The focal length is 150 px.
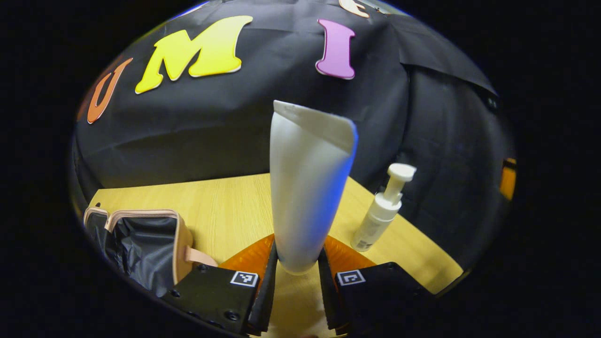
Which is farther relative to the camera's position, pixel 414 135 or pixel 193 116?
pixel 414 135

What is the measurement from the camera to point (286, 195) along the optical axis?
0.231ft

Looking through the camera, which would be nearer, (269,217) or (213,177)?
(269,217)

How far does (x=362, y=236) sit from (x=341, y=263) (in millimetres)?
147

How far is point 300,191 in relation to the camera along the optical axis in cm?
6.4

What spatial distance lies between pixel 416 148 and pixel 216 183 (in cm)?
76.0

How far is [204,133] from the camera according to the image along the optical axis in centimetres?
32.3

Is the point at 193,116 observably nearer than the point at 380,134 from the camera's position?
Yes

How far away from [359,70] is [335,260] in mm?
592

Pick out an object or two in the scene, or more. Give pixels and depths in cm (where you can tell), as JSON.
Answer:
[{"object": "open suitcase", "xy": [141, 244]}, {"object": "bench", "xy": [225, 206], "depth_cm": 30.2}]

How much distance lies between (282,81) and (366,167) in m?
0.50

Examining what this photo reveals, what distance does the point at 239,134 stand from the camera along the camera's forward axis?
1.210ft

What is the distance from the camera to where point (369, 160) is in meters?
0.58

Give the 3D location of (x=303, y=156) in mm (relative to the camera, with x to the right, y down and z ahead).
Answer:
(1, -6, 57)

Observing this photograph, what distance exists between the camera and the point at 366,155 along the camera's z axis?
566mm

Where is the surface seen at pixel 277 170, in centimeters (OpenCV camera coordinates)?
(-1.1, 0.0, 7.1)

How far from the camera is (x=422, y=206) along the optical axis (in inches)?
19.50

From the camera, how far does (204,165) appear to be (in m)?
0.37
